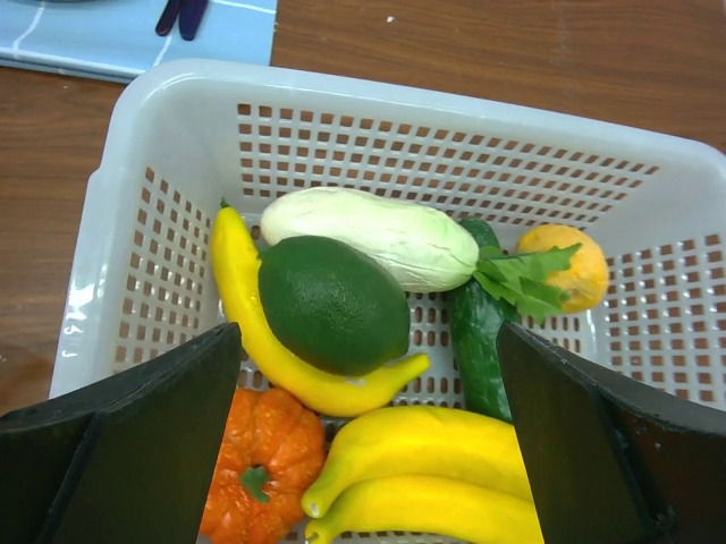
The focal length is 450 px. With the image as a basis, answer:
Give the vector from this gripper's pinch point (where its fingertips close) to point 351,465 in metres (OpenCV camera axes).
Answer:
(-0.009, 0.078, 0.079)

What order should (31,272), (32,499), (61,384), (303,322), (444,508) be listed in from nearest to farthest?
(32,499) < (61,384) < (303,322) < (444,508) < (31,272)

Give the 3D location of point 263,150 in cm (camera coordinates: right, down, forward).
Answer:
(-6.1, -7.3, 25.2)

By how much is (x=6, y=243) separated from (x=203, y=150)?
0.146 metres

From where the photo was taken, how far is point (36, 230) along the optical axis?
27.3cm

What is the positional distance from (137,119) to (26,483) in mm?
177

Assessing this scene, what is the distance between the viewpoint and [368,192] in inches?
11.29

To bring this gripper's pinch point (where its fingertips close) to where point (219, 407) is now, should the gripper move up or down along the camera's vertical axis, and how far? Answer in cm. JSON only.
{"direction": "down", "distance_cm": 1.9}

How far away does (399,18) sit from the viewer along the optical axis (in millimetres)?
360

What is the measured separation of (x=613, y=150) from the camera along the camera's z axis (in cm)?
25.3

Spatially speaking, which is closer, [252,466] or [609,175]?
[252,466]

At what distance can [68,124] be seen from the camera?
290 millimetres

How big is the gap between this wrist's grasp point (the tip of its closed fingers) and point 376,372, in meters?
0.113

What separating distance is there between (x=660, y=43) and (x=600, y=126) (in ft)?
0.864

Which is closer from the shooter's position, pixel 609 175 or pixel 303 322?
pixel 303 322

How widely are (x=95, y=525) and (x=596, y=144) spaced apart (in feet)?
0.890

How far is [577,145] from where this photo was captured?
0.249 metres

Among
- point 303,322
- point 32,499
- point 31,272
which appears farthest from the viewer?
point 31,272

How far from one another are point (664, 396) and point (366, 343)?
147mm

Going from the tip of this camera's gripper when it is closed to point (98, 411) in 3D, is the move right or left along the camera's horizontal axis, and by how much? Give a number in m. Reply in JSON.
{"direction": "left", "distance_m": 0.046}

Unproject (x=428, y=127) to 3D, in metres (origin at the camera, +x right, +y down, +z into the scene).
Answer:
(0.030, -0.080, 0.235)

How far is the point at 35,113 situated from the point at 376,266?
24.8 cm

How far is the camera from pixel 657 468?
0.067 metres

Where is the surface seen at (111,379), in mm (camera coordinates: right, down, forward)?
(-56, 21, 95)

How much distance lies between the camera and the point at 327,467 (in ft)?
0.747

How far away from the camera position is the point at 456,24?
0.371 metres

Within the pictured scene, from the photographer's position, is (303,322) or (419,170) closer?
(303,322)
